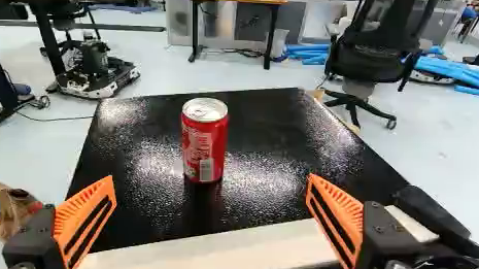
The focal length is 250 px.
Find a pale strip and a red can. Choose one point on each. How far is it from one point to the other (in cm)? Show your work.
Pale strip: pixel (209, 262), depth ≈ 25.1 cm
Red can: pixel (220, 137), depth ≈ 29.9 cm
Difference in the image plane ≈ 12.6 cm
Depth difference = 29.9 − 25.1 = 4.8 cm
Straight-line distance = √(difference in the image plane² + depth difference²) = √(12.6² + 4.8²) = 13.5 cm
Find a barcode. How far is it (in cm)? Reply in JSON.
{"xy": [207, 169], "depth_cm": 32.0}
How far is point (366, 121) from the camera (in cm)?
197.9
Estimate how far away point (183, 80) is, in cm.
244.7
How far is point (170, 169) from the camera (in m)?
0.360
